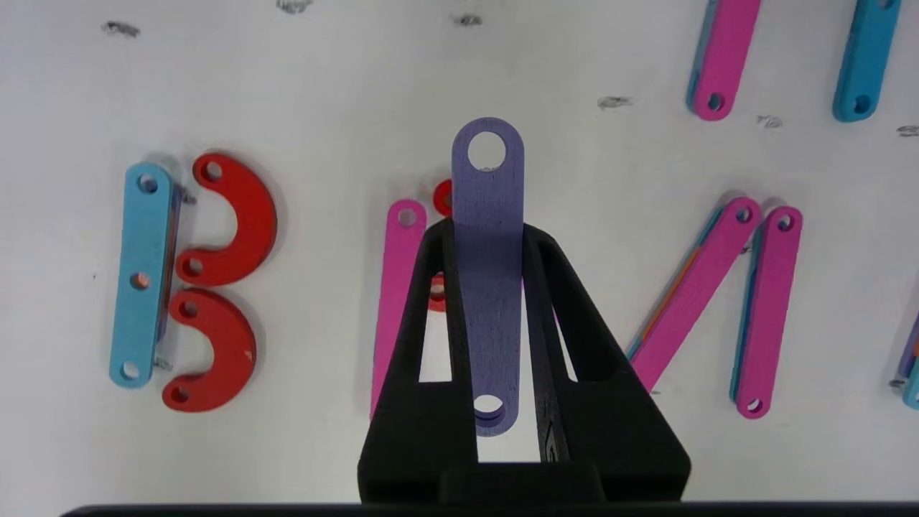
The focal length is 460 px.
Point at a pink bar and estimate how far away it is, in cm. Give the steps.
Location: (773, 278)
Opposite edges: (750, 417), (785, 206)
Size in pixels = √((785 - 750)² + (417 - 206)²) = 214 px
True size ≈ 12.8 cm
Depth = focal length × true size / size in pixels = 460 × 12.8 / 214 = 27.5 cm
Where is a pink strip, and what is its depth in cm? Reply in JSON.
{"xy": [406, 210], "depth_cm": 23.5}
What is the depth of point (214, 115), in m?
0.23
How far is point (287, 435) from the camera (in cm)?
26.8
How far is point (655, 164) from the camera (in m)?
0.25
